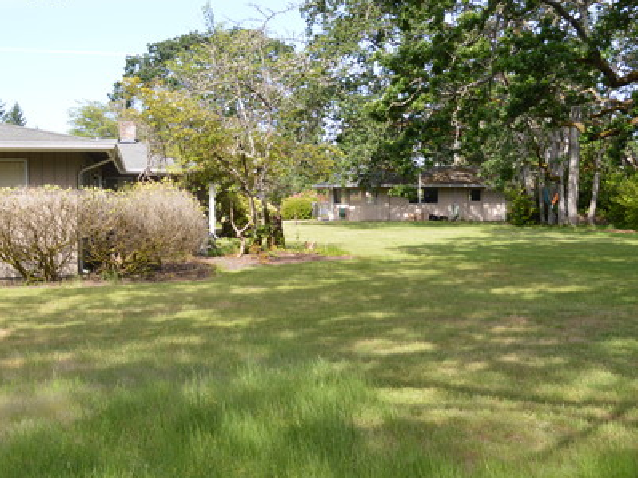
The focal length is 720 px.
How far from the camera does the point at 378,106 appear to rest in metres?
16.2

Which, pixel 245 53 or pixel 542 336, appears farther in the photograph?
pixel 245 53

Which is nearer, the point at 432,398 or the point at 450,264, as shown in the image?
the point at 432,398

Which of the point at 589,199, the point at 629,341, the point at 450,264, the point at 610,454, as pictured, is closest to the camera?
the point at 610,454

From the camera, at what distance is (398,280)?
1432cm

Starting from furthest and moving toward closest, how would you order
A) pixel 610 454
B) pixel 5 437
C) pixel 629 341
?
pixel 629 341 → pixel 5 437 → pixel 610 454

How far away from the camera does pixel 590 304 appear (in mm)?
10332

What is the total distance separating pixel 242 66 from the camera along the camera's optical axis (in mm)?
19196

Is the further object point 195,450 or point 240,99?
point 240,99

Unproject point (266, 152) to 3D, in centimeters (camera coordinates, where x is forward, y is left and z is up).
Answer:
(1913, 135, 226)

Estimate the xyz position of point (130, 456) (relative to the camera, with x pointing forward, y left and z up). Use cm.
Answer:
(415, 105, -122)

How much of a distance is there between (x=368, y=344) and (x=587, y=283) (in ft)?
22.6

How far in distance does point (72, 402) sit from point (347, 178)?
43877mm

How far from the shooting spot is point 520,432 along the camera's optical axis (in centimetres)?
449

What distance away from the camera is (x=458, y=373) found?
6.27 m

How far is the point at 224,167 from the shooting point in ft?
63.8

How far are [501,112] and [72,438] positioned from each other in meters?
12.1

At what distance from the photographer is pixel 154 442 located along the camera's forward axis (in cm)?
440

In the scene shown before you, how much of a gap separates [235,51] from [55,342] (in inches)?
515

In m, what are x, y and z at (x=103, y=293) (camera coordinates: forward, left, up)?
(12.72, 3.66, -0.93)

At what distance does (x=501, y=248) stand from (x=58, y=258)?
13735mm

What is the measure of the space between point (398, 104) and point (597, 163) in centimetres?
2404

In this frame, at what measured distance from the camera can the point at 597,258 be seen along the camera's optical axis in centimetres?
1853
